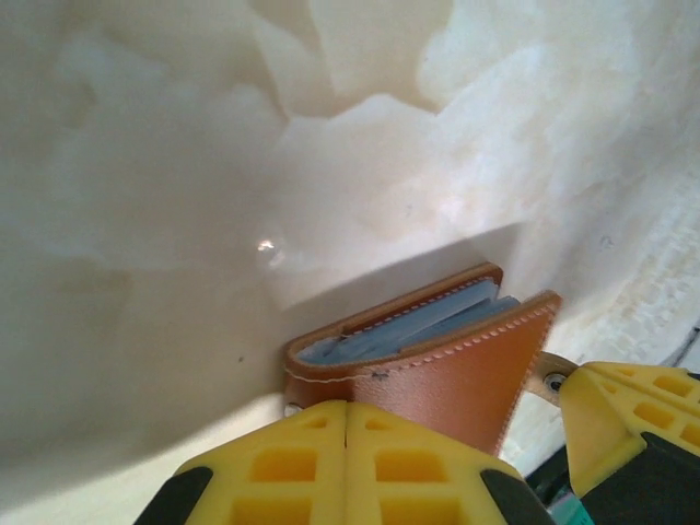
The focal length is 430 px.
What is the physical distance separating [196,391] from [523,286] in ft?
0.384

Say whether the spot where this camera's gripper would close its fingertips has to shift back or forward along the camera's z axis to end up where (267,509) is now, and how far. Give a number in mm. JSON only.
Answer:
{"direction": "back", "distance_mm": 35}

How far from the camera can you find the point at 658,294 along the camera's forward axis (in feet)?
0.994

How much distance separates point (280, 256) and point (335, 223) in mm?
13

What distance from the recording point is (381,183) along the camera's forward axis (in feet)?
0.283

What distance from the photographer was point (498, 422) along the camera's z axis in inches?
5.29

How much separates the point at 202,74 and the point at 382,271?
58mm

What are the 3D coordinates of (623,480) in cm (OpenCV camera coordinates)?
(8.6, 6.6, 13.1)

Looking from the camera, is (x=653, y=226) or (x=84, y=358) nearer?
(x=84, y=358)

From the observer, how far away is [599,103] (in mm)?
123

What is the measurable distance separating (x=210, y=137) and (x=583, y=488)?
15.8 cm

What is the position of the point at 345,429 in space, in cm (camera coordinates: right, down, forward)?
(0.0, 2.9, 7.7)

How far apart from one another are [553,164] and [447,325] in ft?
0.190

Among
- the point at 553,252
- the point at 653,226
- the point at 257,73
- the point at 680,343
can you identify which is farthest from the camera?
the point at 680,343

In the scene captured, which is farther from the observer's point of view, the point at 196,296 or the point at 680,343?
the point at 680,343

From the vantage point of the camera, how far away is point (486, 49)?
0.086 metres

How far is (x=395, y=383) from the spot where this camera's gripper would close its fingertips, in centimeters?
1.4

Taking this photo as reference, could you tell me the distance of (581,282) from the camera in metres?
0.189

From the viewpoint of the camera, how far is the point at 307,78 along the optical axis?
0.066 metres

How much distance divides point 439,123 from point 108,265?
0.066 m

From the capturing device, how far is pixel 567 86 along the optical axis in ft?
0.356

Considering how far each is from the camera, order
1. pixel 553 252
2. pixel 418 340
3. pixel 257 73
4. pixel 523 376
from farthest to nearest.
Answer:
pixel 553 252 > pixel 523 376 > pixel 418 340 > pixel 257 73

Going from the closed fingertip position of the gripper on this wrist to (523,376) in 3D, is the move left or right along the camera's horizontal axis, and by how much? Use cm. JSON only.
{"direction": "right", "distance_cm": 5.3}

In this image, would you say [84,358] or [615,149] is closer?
[84,358]

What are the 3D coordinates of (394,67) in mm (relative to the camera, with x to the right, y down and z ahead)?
(9, -35, 74)

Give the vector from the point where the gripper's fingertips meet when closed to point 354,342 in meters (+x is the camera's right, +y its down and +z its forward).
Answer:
(0.002, -0.017, 0.004)

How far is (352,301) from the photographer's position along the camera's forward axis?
0.099 m
